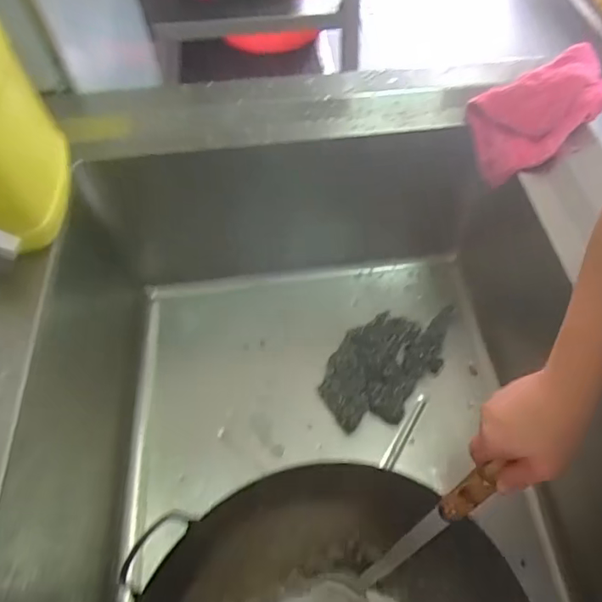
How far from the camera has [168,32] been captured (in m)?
1.029

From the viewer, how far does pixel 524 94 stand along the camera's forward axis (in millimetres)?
565

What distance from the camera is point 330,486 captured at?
582 millimetres

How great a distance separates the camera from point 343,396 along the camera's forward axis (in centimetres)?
70.3

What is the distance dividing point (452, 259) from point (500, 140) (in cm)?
27.1

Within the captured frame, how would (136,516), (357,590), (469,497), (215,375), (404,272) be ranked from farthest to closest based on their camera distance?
1. (404,272)
2. (215,375)
3. (136,516)
4. (357,590)
5. (469,497)

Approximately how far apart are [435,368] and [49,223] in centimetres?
50.4

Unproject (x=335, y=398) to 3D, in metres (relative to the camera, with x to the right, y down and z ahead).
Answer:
(0.049, 0.127, 0.717)

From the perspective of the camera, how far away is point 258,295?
82.3 centimetres

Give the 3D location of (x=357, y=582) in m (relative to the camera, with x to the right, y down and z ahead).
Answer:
(0.062, 0.285, 0.570)

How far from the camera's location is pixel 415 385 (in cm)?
71.9

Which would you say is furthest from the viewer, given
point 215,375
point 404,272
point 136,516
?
point 404,272

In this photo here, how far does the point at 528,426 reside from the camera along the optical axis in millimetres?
393

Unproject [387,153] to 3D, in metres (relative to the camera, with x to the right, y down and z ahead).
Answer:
(0.110, -0.187, 0.637)

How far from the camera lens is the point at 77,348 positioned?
0.780m

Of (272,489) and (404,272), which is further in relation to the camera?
(404,272)

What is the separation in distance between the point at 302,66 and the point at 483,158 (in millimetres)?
1207

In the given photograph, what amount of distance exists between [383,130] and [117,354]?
0.500m

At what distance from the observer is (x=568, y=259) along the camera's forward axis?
0.617m

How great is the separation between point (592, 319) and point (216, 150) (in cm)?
43.4

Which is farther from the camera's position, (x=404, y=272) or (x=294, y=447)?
(x=404, y=272)

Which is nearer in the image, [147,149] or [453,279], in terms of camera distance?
[147,149]

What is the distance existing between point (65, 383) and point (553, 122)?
711 millimetres
